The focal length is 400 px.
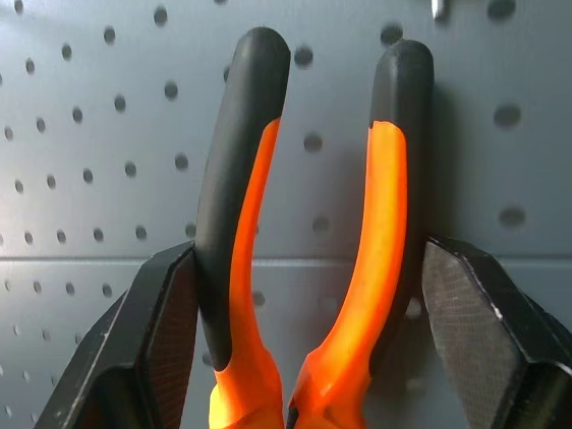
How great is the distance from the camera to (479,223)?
0.109 m

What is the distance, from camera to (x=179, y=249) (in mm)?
87

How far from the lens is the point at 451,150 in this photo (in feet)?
0.358

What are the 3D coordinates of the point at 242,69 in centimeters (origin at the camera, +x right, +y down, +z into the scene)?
(-0.9, -3.0, 8.3)

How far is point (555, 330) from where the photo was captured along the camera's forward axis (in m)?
0.064

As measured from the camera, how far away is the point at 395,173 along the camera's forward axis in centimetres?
8.9

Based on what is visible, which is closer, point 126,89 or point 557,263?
point 557,263

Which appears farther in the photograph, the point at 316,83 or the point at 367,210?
the point at 316,83

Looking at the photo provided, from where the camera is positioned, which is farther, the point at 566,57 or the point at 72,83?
the point at 72,83

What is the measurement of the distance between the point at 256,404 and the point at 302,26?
0.104 metres

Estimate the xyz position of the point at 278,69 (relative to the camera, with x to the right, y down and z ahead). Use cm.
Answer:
(-0.2, -3.1, 8.4)

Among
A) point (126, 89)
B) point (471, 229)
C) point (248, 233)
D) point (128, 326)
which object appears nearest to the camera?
point (128, 326)

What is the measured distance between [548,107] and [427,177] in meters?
0.039

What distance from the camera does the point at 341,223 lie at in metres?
0.121

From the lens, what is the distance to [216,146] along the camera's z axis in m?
0.084

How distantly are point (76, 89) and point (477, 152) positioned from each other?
14.5 cm

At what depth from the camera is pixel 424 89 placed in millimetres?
90

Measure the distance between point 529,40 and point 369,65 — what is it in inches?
1.53

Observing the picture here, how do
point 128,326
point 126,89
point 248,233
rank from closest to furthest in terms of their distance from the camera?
point 128,326, point 248,233, point 126,89

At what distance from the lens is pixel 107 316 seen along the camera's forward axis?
0.226ft

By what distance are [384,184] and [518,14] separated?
57 millimetres

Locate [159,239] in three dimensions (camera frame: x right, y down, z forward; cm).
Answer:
(-4.7, 0.9, 14.8)

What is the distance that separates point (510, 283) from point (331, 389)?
45 mm
